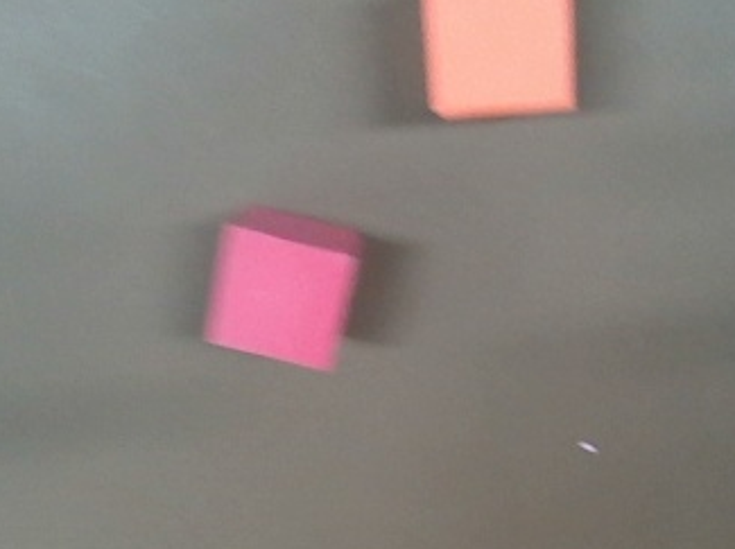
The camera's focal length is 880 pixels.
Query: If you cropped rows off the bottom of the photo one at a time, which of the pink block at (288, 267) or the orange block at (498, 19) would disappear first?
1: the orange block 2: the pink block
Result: 2
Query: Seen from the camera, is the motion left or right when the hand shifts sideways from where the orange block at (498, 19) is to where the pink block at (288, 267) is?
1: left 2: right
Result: 1
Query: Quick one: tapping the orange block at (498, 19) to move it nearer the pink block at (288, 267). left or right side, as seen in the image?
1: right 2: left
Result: 1
